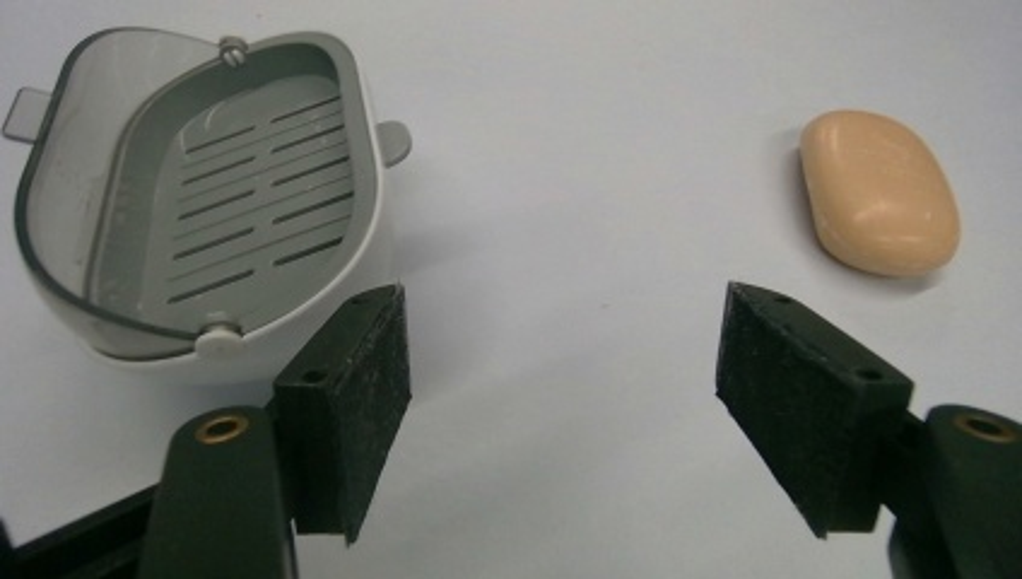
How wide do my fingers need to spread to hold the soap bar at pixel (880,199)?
Something like 56 millimetres.

